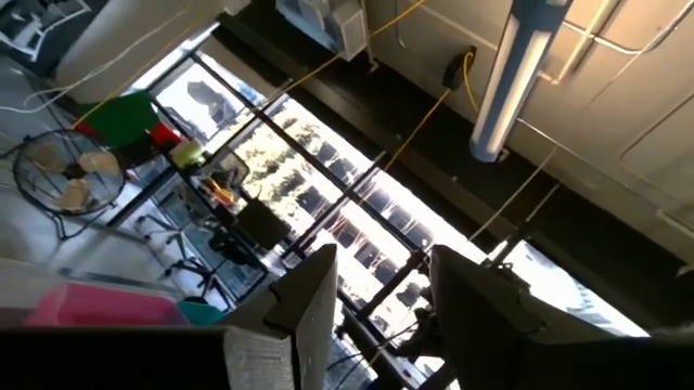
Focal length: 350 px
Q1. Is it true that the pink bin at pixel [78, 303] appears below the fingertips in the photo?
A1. yes

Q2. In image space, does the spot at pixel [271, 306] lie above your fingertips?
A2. no

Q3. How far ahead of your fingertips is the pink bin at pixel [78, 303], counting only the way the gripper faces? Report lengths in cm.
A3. 21.8

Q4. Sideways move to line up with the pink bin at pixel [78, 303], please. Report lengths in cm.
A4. 30.6 to the left

